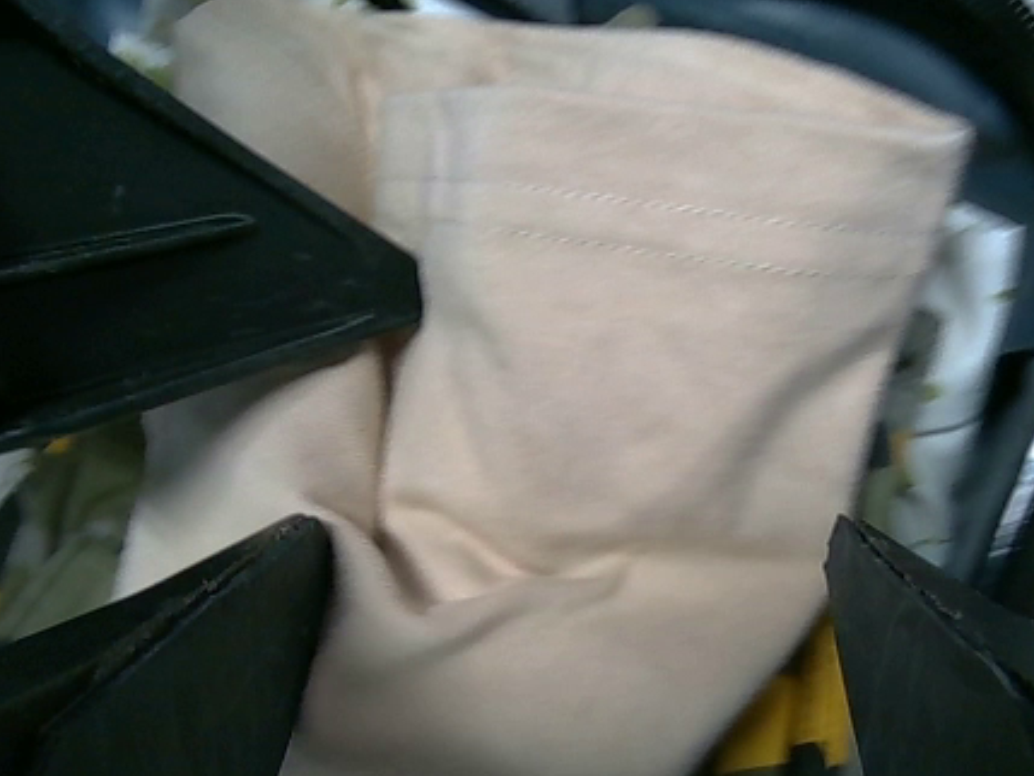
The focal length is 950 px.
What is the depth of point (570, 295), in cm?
15.4
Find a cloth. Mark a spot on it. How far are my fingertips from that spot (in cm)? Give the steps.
Where the fingertips would meet: at (577, 544), depth ≈ 14.9 cm
Cloth: at (644, 302), depth ≈ 15.0 cm
Ahead = object depth - fingertip depth = 15.0 - 14.9 = 0.1 cm
Right of the fingertips ≈ 1.1 cm
Down from the fingertips ≈ -3.8 cm
Total distance = √(ahead² + right² + down²) = √(0.1² + 1.1² + (-3.8)²) = 4.0 cm
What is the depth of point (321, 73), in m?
0.199
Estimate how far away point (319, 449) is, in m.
0.163
